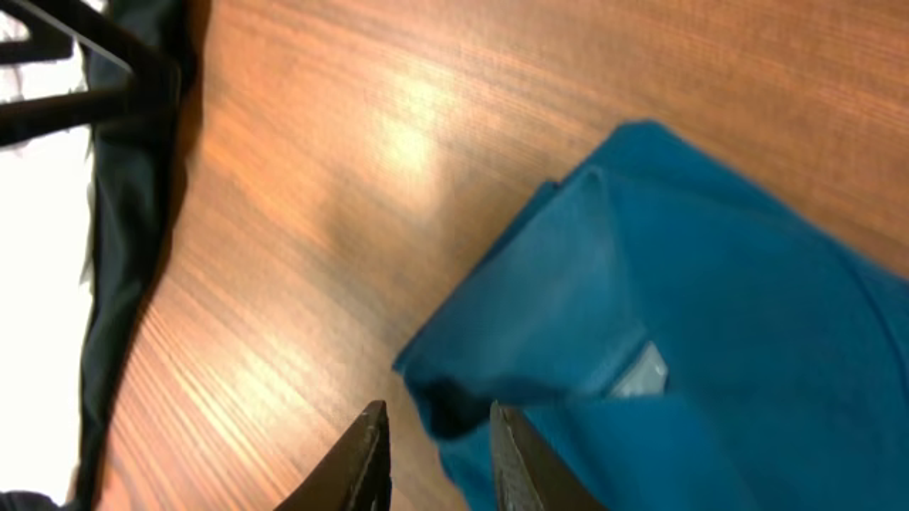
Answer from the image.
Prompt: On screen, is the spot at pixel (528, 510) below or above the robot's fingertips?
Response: below

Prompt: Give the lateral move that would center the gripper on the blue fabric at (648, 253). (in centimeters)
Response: right: 8.9

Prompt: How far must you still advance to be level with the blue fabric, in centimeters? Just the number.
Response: 11.8

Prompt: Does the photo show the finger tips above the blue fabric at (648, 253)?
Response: no

